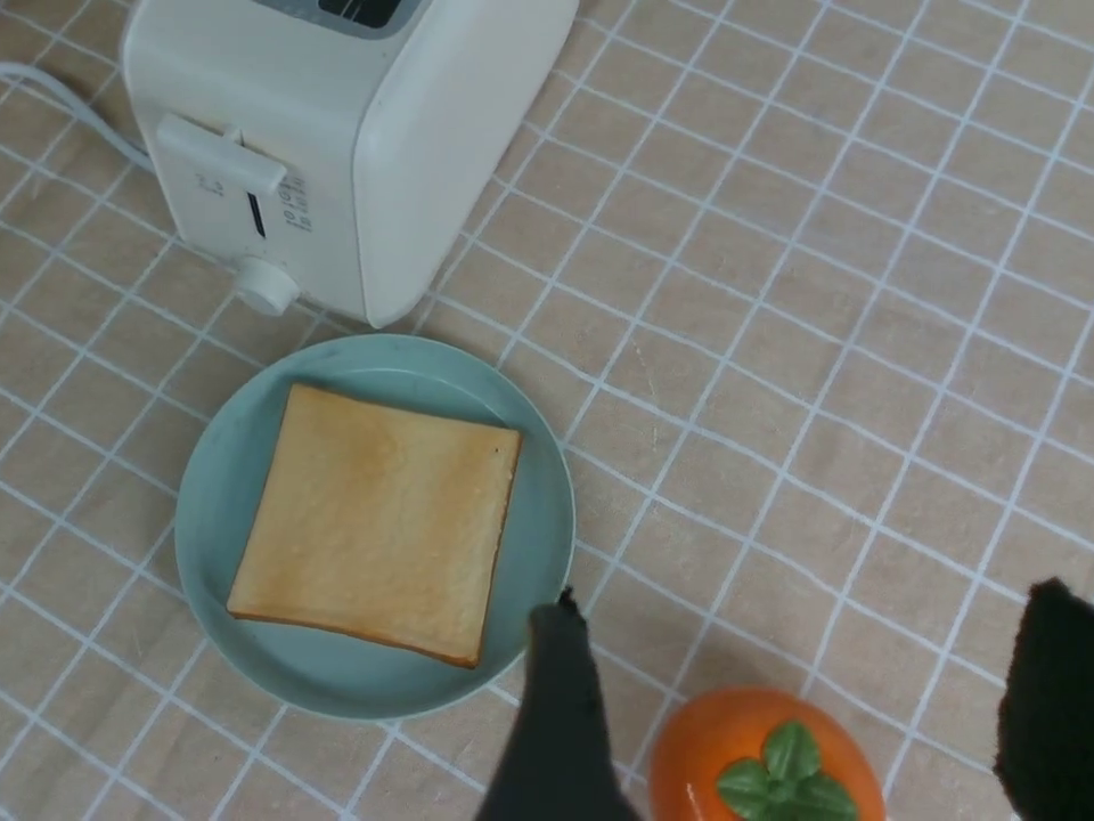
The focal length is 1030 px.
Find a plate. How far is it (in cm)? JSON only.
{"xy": [342, 676], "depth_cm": 48.0}
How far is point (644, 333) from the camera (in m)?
0.539
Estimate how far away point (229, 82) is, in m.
0.399
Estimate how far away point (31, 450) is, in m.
0.537
